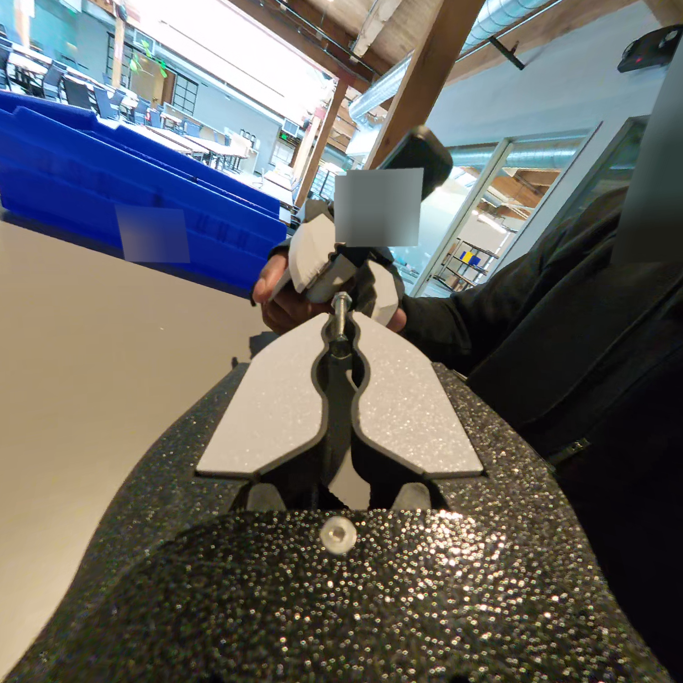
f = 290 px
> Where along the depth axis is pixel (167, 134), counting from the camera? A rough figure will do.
~169 inches.
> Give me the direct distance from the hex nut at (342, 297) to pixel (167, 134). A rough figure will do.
~227 inches.
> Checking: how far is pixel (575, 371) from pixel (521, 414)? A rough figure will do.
~3 inches.
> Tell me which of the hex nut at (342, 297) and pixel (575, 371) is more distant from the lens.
Pixel (575, 371).
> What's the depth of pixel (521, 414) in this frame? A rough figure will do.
~12 inches.
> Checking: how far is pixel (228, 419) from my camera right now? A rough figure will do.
~3 inches.
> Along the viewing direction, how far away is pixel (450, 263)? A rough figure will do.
~164 inches.
